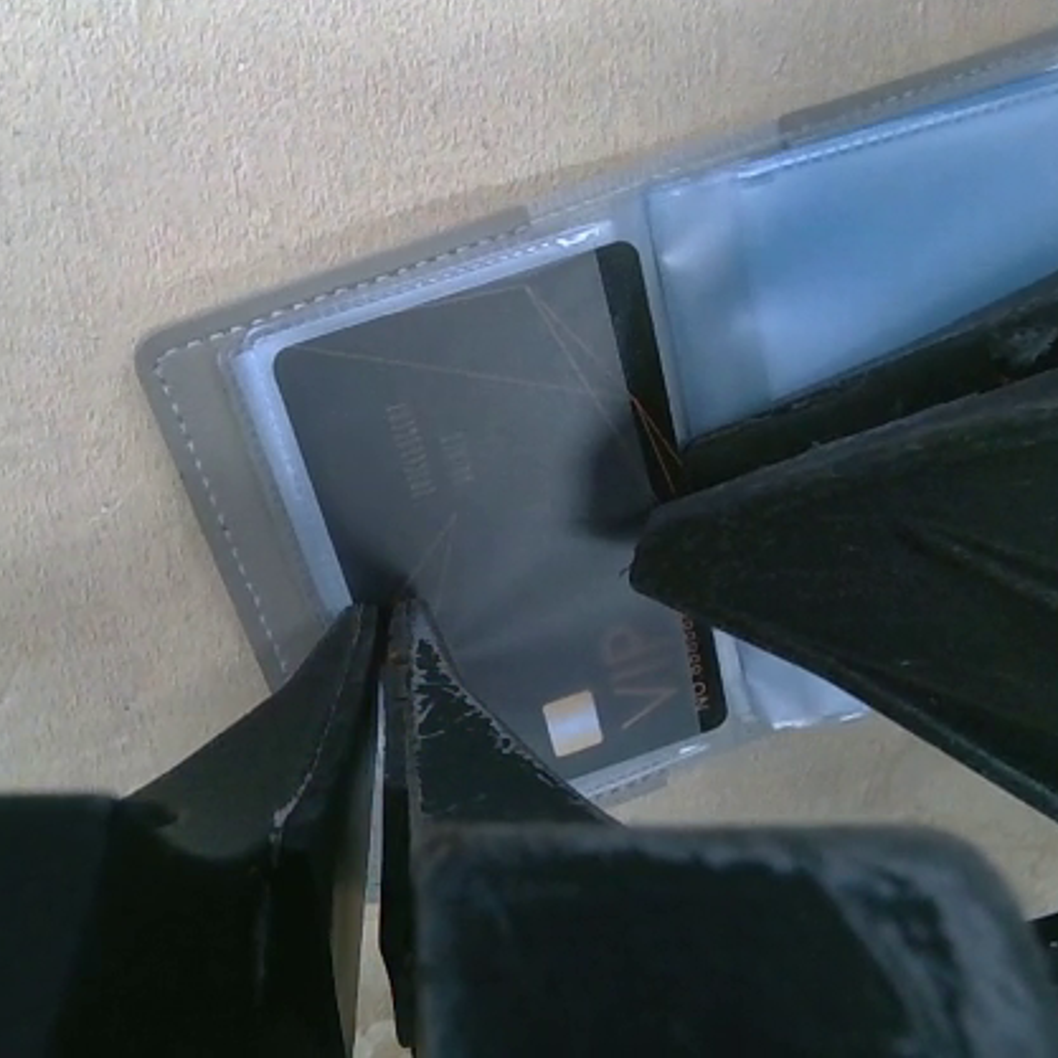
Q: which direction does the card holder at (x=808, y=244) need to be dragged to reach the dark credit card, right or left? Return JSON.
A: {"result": "left"}
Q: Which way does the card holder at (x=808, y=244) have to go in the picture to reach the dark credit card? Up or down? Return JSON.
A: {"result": "down"}
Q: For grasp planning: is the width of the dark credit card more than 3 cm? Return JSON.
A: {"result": true}
